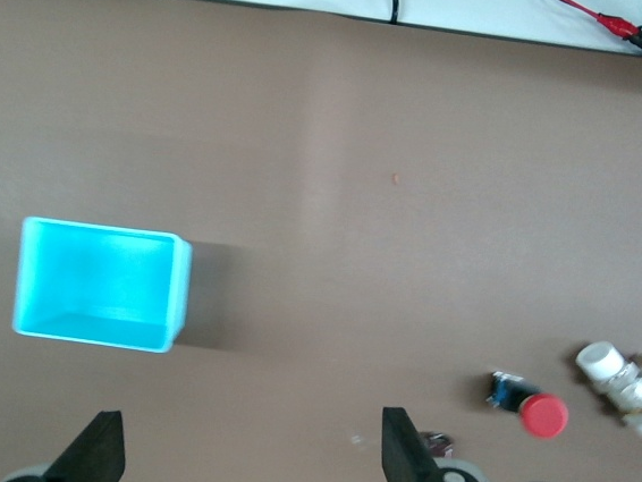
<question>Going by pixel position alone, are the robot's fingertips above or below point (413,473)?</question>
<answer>above</answer>
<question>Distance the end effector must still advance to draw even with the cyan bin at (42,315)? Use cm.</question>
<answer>~27 centimeters</answer>
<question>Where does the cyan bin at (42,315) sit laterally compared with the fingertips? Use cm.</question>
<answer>23 centimeters to the left</answer>
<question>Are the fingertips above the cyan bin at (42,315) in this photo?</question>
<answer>no</answer>
